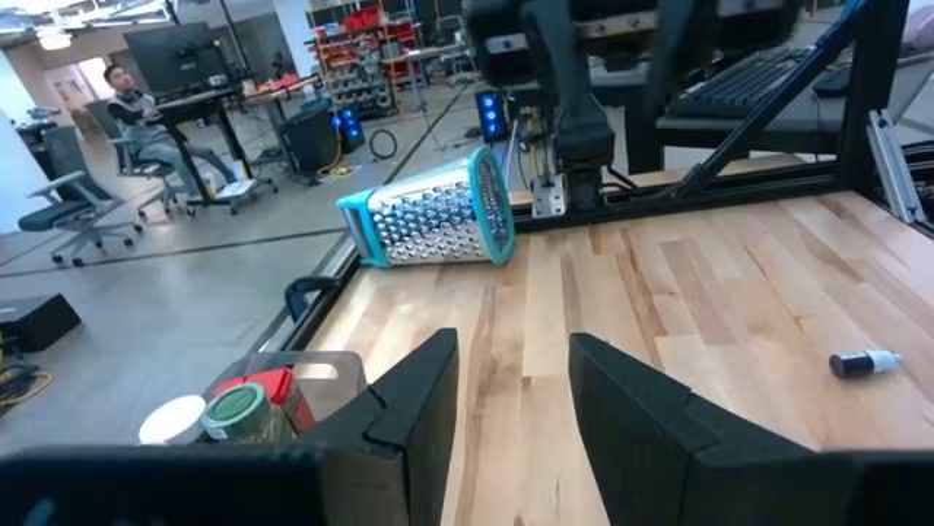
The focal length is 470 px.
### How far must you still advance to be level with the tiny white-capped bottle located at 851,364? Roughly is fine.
0.23 m

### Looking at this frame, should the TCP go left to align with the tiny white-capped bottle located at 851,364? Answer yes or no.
no

